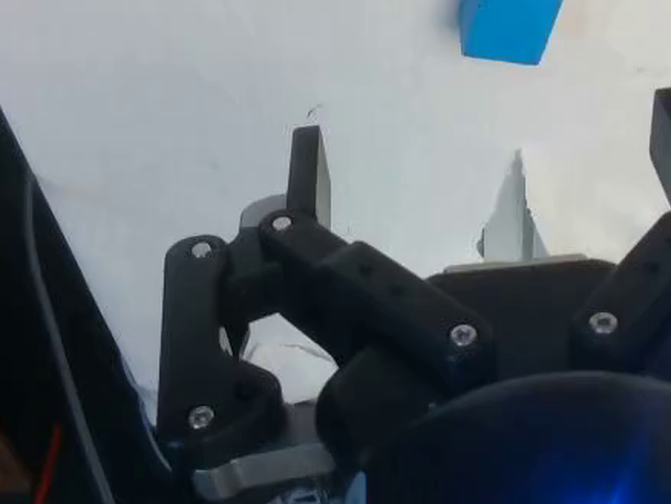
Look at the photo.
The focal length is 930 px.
[request] Relative to the camera, is the spot at (x=278, y=109) nearer than the blue block at pixel (x=509, y=2)?
[reply] No
[request] Which is the more distant of the spot at (x=130, y=429) and the spot at (x=108, y=222)?
[reply] The spot at (x=130, y=429)
[request] does the spot at (x=245, y=13) sit further than 30 inches away from the lens
[reply] No
[request] For this image, determine the depth of the spot at (x=9, y=86).
[reply] Around 26.2 inches
[request] Measure the straight-line distance from the spot at (x=9, y=86) to the blue block at pixel (x=509, y=2).
[reply] Around 13.9 inches
